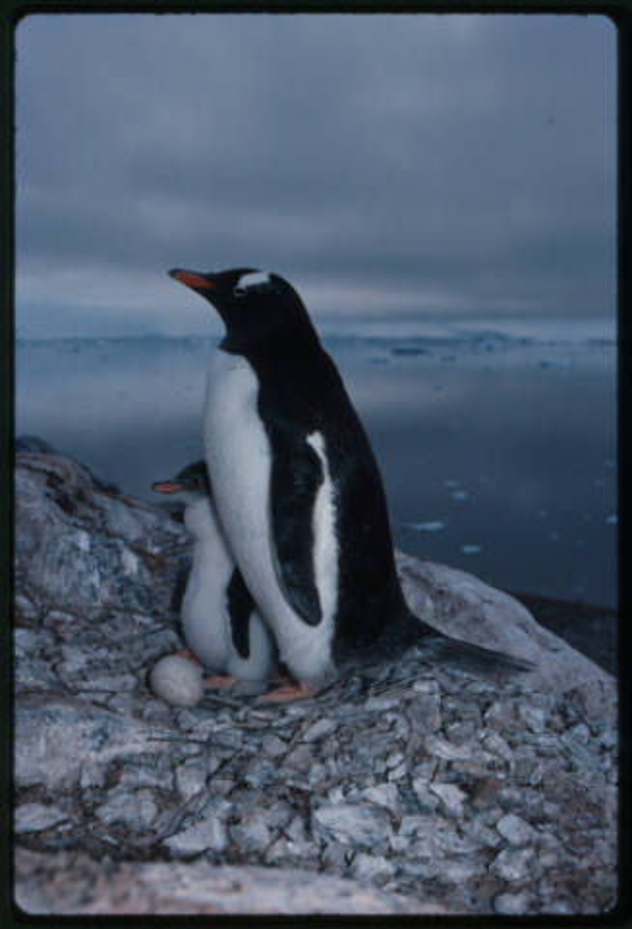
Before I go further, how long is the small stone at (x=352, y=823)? Around 0.4 feet
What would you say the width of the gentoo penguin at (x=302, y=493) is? Around 0.9 feet
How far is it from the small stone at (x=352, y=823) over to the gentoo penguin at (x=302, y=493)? Around 1.8 feet
